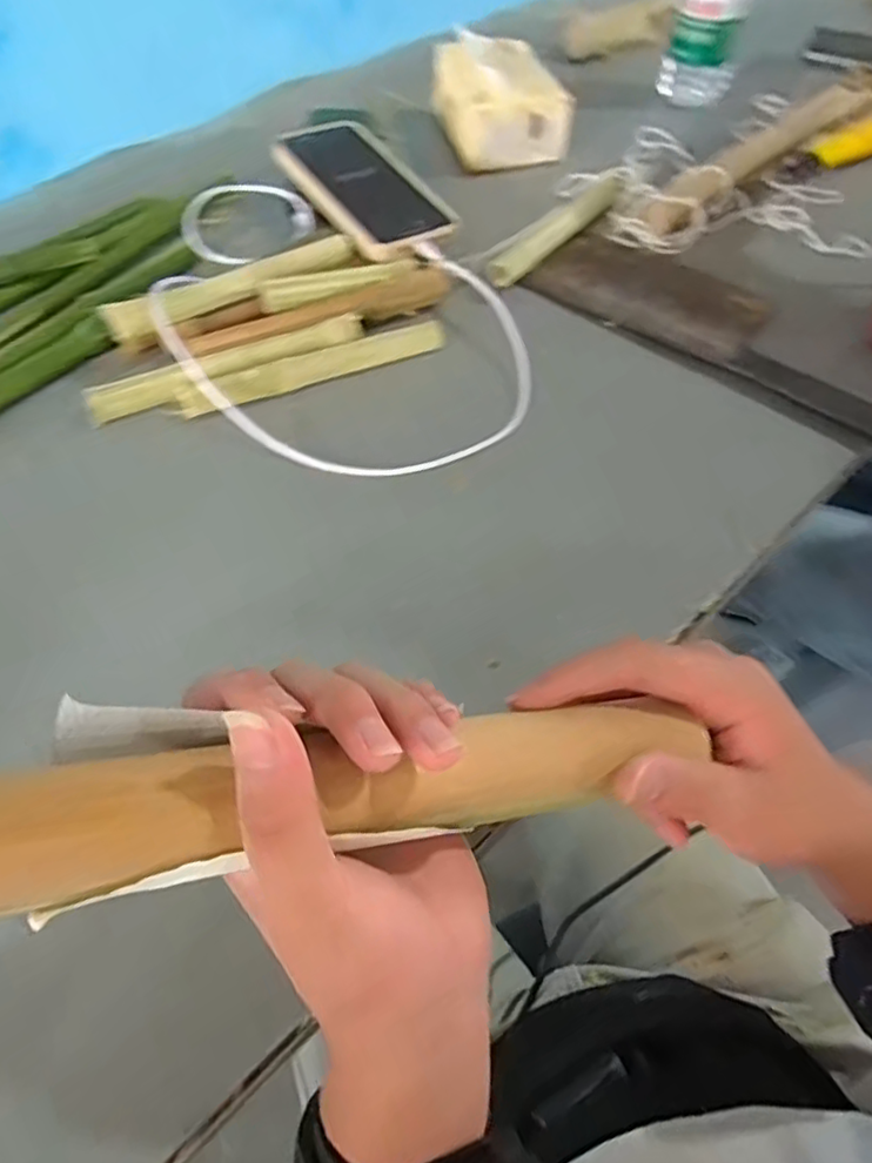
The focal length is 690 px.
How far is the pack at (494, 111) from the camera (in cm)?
64.4
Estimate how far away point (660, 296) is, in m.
0.522
